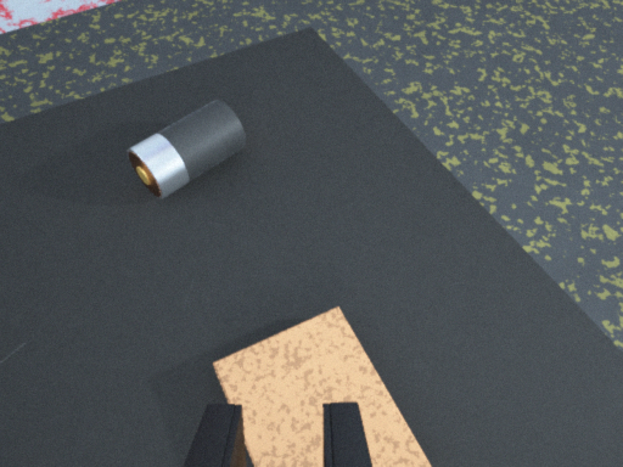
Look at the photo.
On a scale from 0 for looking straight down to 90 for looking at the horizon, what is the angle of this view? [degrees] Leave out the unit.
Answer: 34
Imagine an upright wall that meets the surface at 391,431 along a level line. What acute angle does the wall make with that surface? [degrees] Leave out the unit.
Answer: 90
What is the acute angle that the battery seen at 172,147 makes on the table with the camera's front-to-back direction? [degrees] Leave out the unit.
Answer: 41
